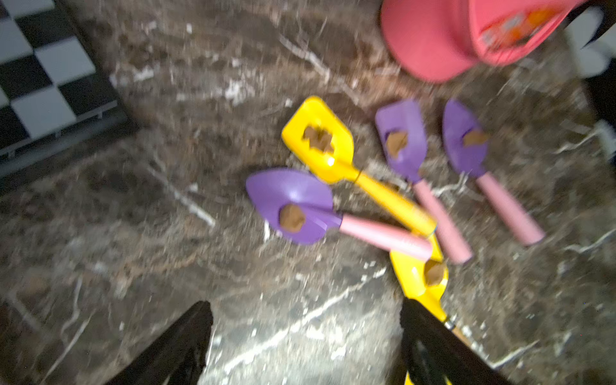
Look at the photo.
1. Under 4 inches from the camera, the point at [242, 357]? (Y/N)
N
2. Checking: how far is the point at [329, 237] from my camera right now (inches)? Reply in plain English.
Relative to the camera, the point at [329, 237] sits at a depth of 9.9 inches.
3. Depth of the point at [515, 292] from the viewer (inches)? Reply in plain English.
The distance between the lens and the point at [515, 292] is 12.2 inches.
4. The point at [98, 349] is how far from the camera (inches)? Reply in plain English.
Judging by eye, the point at [98, 349] is 7.2 inches from the camera.
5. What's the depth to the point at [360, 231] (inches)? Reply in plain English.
Judging by eye, the point at [360, 231] is 9.6 inches from the camera.
